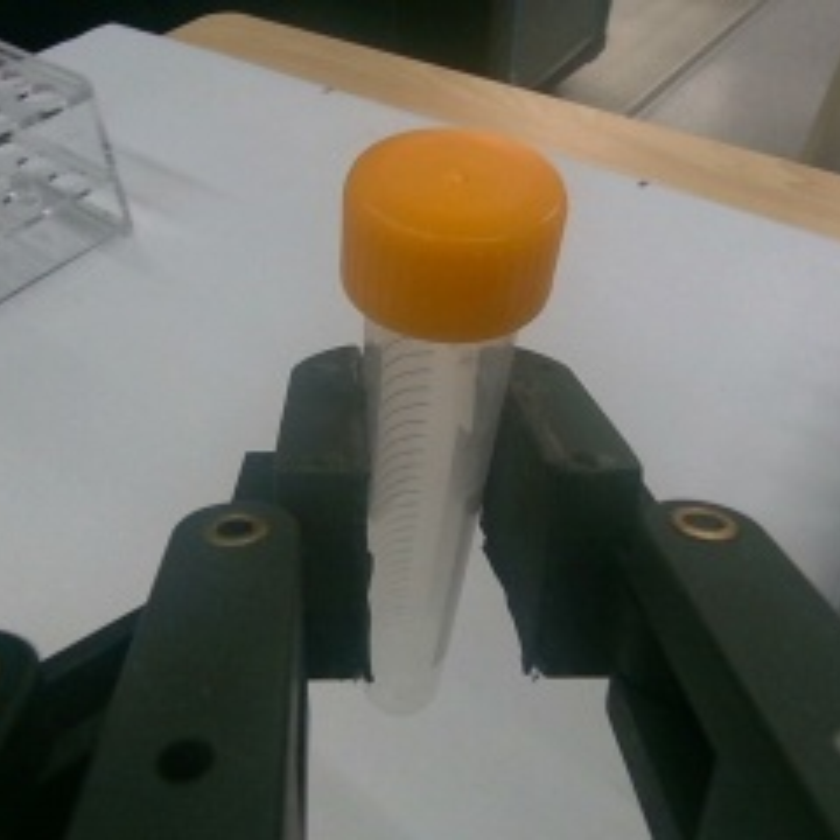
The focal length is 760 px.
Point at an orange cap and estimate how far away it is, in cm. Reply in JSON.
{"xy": [456, 194], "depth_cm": 6.5}
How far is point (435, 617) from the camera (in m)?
0.11
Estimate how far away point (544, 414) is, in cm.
8.4
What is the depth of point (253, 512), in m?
0.08
